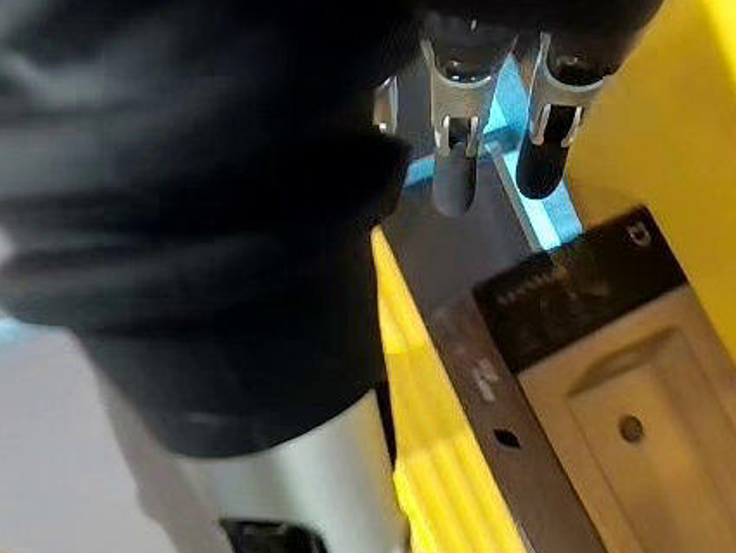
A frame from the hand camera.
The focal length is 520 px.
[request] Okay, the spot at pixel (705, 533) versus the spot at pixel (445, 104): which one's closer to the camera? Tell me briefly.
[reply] The spot at pixel (445, 104), I think.
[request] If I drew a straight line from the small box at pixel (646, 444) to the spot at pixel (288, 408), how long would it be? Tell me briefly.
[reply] Best guess: 62.2 cm.
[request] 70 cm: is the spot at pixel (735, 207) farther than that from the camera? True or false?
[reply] false
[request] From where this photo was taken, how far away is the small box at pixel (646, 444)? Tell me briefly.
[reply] Roughly 57.8 cm from the viewpoint.
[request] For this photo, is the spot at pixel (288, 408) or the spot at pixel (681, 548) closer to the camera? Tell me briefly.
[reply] The closer one is the spot at pixel (288, 408).
